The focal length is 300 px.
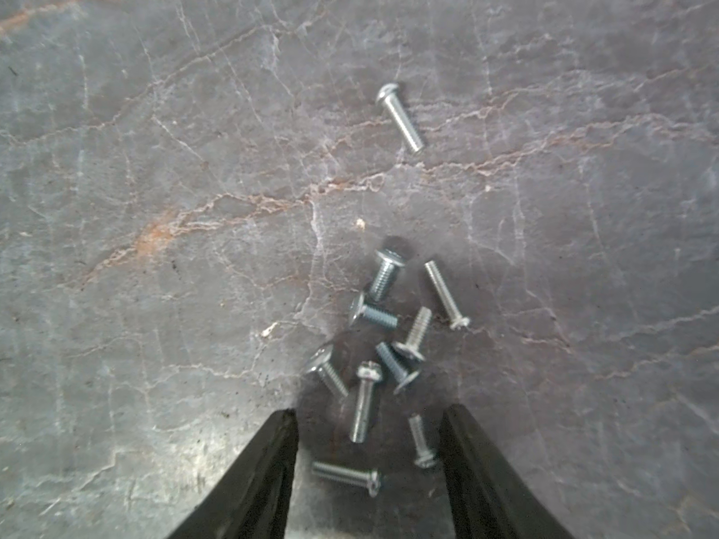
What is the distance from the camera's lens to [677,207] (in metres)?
0.095

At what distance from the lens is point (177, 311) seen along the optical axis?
113 millimetres

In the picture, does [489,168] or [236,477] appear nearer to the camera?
[236,477]

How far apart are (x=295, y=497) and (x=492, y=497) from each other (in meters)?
0.070

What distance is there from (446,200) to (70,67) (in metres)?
0.160

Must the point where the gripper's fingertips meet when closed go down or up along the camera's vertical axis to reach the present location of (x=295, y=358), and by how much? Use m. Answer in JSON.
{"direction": "up", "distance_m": 0.019}

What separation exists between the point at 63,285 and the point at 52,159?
48 millimetres

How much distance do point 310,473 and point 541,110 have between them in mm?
141

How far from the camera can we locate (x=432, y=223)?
0.104m

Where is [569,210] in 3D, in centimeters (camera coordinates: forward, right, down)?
(9.9, 7.1, -1.9)

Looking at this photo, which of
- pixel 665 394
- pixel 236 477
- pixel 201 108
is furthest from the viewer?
pixel 201 108

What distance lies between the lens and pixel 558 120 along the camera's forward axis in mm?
101

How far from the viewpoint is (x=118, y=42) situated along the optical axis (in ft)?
0.404

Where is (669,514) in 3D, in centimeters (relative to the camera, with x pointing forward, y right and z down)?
(9.1, 9.5, 6.9)

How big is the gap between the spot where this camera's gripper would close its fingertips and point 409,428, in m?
0.014

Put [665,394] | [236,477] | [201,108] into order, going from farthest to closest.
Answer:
[201,108]
[665,394]
[236,477]

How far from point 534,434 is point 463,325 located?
39 mm

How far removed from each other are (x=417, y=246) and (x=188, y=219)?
86mm

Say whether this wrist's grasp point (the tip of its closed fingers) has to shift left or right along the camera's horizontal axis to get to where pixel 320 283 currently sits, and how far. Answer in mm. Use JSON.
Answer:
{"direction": "left", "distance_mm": 17}

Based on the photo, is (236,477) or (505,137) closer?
(236,477)

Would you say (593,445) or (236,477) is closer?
(236,477)

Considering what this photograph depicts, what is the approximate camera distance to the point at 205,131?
0.116 meters

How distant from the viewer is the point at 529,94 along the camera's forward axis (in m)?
0.102

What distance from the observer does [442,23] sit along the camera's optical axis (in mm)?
108

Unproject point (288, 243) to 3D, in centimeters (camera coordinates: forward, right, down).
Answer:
(11.0, -2.5, -0.9)

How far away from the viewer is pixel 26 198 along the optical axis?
0.405ft

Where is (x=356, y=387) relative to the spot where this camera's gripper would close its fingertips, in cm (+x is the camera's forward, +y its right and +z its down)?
(0.7, -0.4, -1.1)
